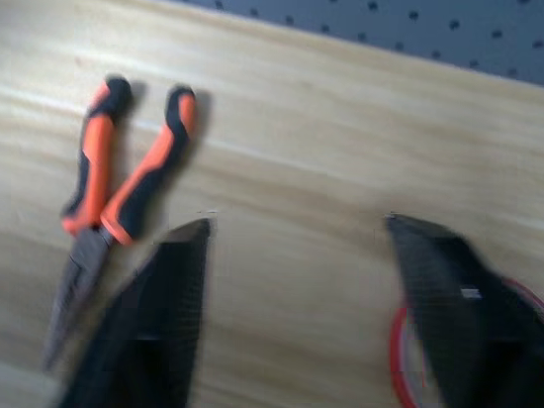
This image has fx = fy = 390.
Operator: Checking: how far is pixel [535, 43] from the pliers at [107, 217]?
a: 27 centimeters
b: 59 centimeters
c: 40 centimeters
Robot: a
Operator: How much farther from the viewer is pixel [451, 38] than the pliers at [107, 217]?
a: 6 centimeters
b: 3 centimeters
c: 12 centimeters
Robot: a
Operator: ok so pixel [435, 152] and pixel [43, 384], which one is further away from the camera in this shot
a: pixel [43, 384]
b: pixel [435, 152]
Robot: b
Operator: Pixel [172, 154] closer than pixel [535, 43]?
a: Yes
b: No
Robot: a
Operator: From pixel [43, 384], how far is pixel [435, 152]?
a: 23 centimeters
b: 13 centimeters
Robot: a
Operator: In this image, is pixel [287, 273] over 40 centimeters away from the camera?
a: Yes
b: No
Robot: b
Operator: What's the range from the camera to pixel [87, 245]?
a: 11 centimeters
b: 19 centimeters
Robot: b
